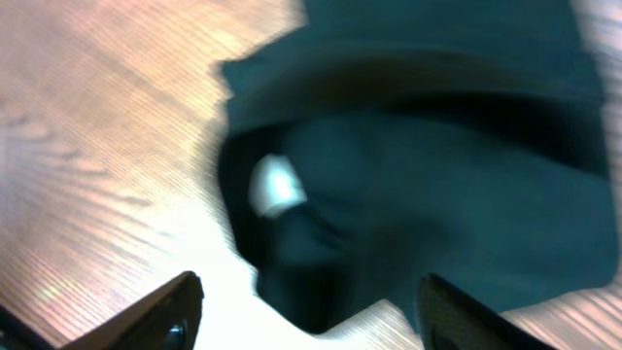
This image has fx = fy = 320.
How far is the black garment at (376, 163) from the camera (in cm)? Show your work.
Real span ≈ 25.7 cm
Edge pixels: (218, 170), (605, 154)
Apparent span = √((605 − 218)² + (170 − 154)²) = 387 px
Distance = focal length × real span / apparent span = 320 × 25.7 / 387 = 21.3 cm
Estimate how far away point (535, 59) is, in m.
0.188
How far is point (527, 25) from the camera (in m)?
0.187
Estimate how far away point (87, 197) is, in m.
0.282
